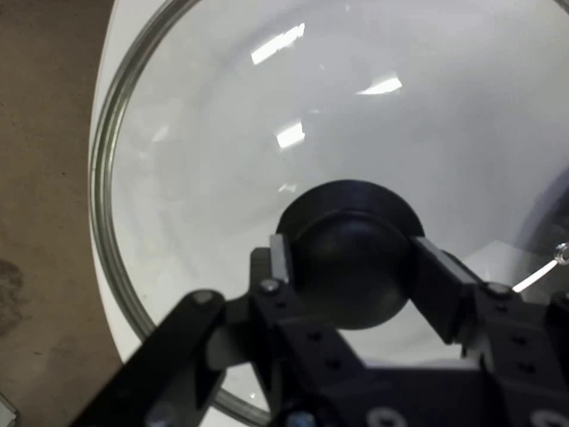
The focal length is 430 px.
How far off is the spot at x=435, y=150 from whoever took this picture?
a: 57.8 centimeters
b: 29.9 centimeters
b
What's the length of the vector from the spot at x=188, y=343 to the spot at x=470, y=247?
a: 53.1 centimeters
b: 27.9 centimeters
b
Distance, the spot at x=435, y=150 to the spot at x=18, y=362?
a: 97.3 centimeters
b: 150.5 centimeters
b
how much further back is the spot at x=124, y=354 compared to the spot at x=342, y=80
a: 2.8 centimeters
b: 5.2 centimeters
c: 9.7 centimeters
c
